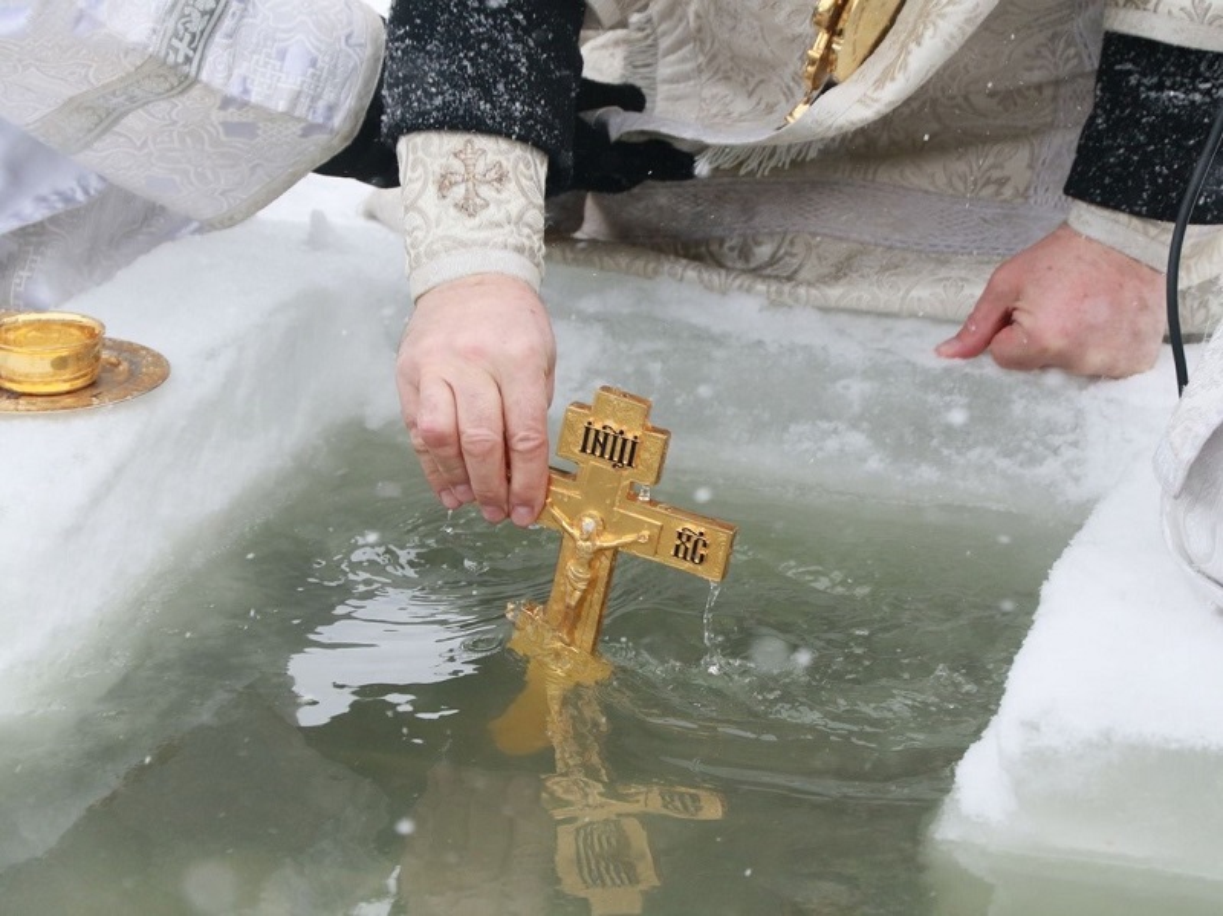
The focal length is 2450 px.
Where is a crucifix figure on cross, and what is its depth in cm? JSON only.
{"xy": [612, 522], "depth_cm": 150.3}
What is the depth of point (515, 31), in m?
1.720
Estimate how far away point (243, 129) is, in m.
1.864
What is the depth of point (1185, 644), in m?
1.424
